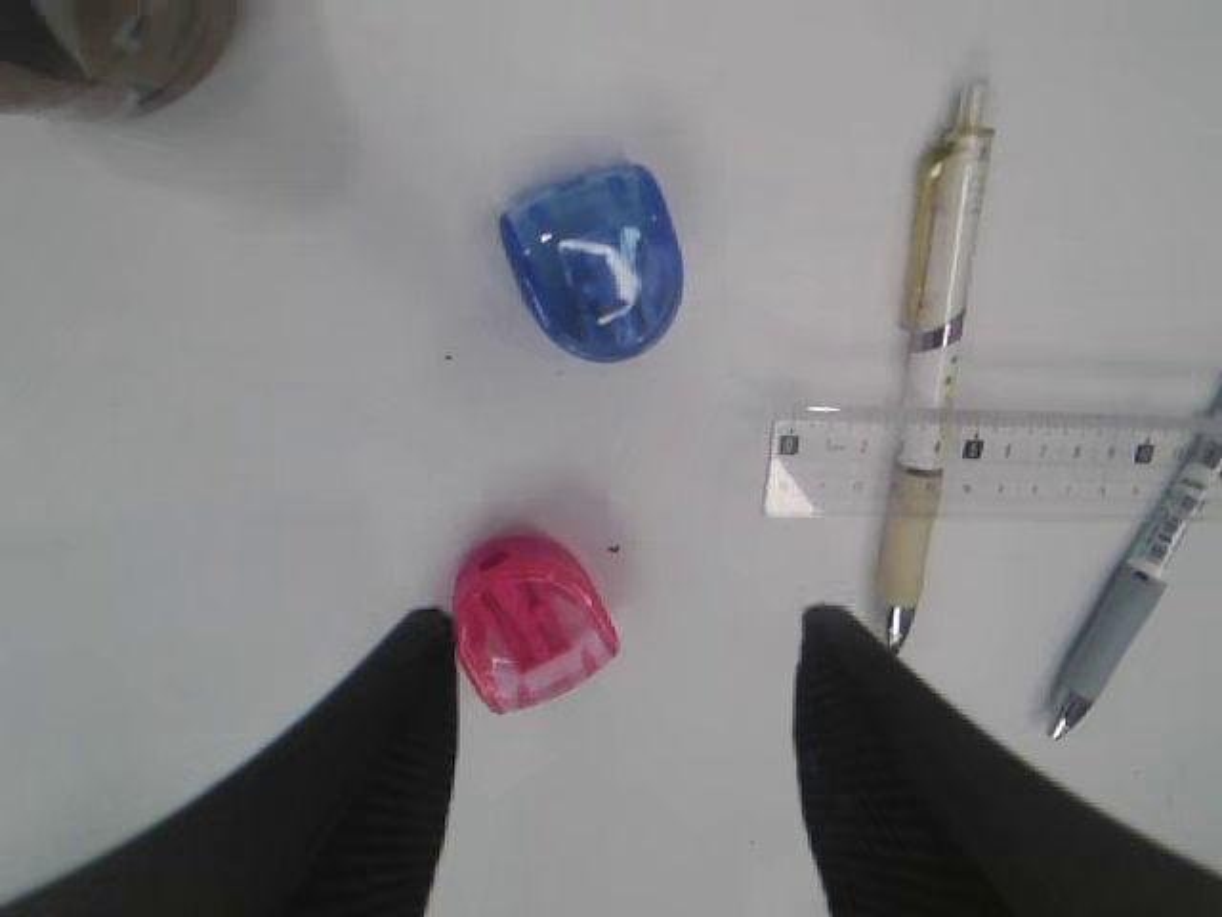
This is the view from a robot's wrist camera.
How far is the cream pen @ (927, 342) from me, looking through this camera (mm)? Close to 234 mm.
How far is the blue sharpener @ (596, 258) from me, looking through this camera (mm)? Close to 202 mm.
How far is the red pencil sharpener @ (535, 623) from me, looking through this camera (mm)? Close to 226 mm.
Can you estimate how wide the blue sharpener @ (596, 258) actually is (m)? That'd be about 0.04 m.
